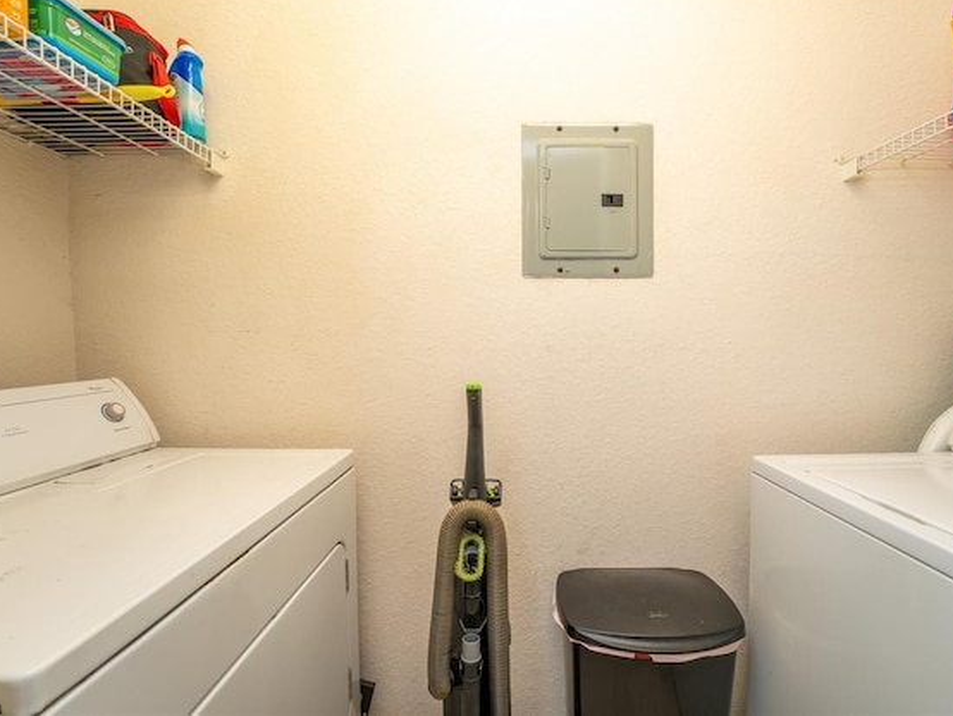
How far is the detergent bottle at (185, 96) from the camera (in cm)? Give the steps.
Opposite edges: (185, 40), (189, 136)
True span ≈ 23.9 cm
Span in pixels = √((189 − 185)² + (136 − 40)²) = 96 px
Focal length ≈ 460 px
Depth = focal length × true span / span in pixels = 460 × 23.9 / 96 = 114.5 cm
